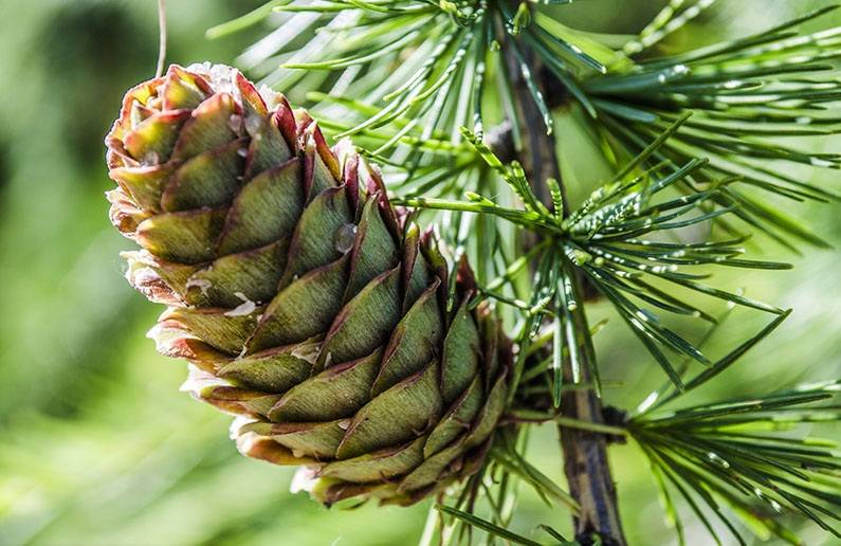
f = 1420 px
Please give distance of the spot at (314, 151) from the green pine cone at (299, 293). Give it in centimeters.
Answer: A string stretched from the spot at (314, 151) to the green pine cone at (299, 293) would measure 1 centimeter.
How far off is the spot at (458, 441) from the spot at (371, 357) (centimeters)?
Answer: As the crow flies, the spot at (371, 357) to the spot at (458, 441) is 1 centimeter.
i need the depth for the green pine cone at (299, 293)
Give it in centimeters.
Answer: The distance between the lens and the green pine cone at (299, 293) is 10 centimeters.
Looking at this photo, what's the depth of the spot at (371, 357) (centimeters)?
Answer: The spot at (371, 357) appears at a camera distance of 10 centimeters.
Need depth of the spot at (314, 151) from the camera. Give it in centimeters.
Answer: The estimated depth of the spot at (314, 151) from the camera is 10 centimeters.
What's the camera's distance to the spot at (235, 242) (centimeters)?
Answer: In this image, the depth of the spot at (235, 242) is roughly 10 centimeters.
